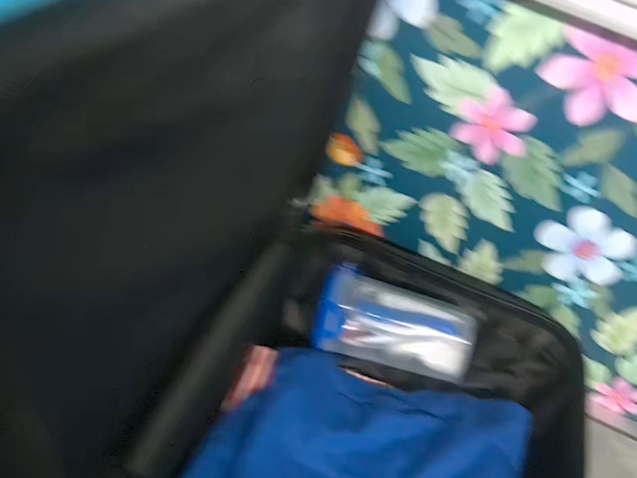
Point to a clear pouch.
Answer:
(395,325)

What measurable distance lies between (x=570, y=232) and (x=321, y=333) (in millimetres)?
264

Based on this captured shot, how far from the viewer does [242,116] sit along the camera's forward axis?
0.856ft

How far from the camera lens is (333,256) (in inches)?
22.24

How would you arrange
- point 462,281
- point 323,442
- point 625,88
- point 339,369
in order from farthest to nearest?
1. point 462,281
2. point 339,369
3. point 323,442
4. point 625,88

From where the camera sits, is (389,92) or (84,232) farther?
(389,92)

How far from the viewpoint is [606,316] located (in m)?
0.505

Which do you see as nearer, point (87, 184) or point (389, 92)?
point (87, 184)

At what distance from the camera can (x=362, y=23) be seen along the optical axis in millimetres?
355

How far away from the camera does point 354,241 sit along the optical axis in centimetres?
56.0

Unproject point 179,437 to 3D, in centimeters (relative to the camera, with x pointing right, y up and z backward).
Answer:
(-9.9, -13.8, -39.4)

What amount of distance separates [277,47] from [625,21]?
0.805ft

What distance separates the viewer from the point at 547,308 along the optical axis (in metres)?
0.535

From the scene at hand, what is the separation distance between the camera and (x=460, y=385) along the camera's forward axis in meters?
0.509

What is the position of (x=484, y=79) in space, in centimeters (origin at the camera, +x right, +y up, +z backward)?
(14.5, 12.9, -42.0)

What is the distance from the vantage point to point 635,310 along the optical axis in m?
0.484

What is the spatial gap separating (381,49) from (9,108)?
14.41 inches

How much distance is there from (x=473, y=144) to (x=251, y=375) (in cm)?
28.7
